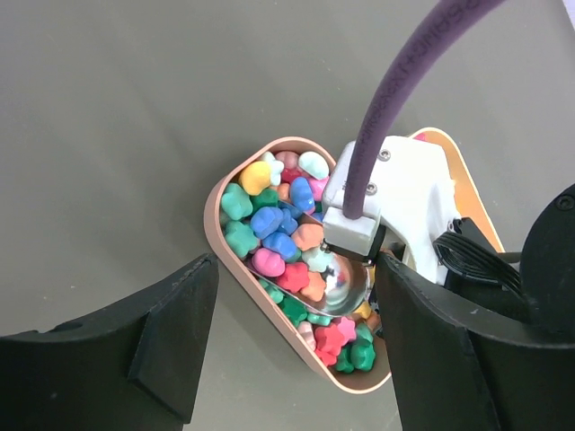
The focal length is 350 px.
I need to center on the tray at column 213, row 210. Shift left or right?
left
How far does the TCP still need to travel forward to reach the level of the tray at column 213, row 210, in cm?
around 6 cm
